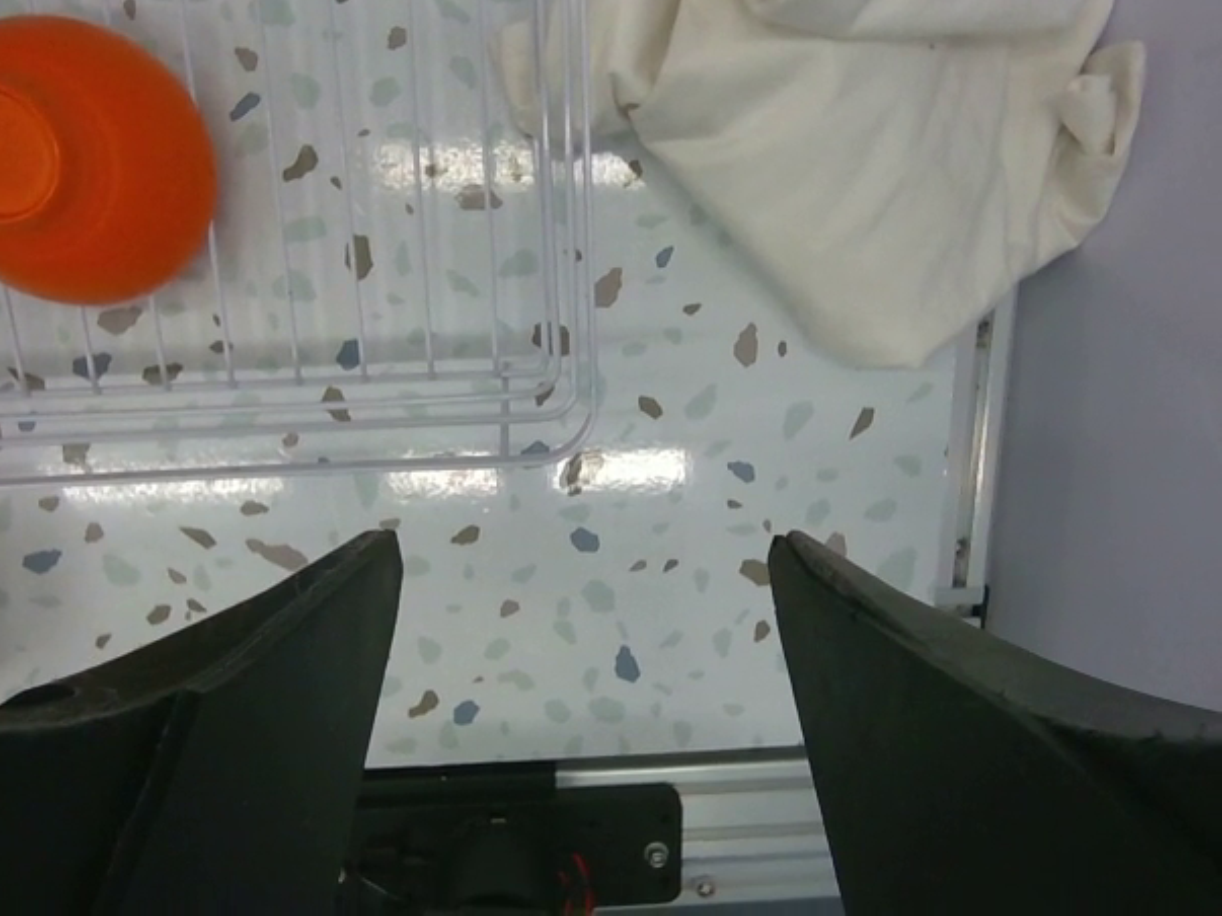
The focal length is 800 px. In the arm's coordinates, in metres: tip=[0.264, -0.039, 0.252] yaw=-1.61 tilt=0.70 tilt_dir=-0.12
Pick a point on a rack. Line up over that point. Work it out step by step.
Rack: pixel (382, 309)
Where the gripper would land: (554, 387)
Gap right in the picture ≈ -0.082 m
Gap up in the picture ≈ 0.038 m
Picture right, in the arm's axes = (cos(yaw), sin(yaw)) = (cos(-1.61), sin(-1.61)) = (-0.039, -0.999)
Picture up, in the arm's axes = (-sin(yaw), cos(yaw)) = (0.999, -0.039)
Move = gap right * picture right + gap up * picture up = -0.082 * (-0.039, -0.999) + 0.038 * (0.999, -0.039) = (0.041, 0.080) m
New position = tip + move = (0.264, -0.039) + (0.041, 0.080) = (0.305, 0.041) m
Length of the move = sqrt(0.041^2 + 0.080^2) = 0.090 m
Lined up before the move (within 0.02 m)? 0.090 >= 0.02, so no
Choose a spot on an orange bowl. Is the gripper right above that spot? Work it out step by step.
Orange bowl: pixel (71, 171)
Where the gripper would land: (554, 387)
Gap right in the picture ≈ -0.174 m
Gap up in the picture ≈ 0.088 m
Picture right, in the arm's axes = (cos(yaw), sin(yaw)) = (cos(-1.61), sin(-1.61)) = (-0.039, -0.999)
Picture up, in the arm's axes = (-sin(yaw), cos(yaw)) = (0.999, -0.039)
Move = gap right * picture right + gap up * picture up = -0.174 * (-0.039, -0.999) + 0.088 * (0.999, -0.039) = (0.095, 0.170) m
New position = tip + move = (0.264, -0.039) + (0.095, 0.170) = (0.359, 0.131) m
Length of the move = sqrt(0.095^2 + 0.170^2) = 0.195 m
Lined up (within 0.02 m)? 0.195 >= 0.02, so no
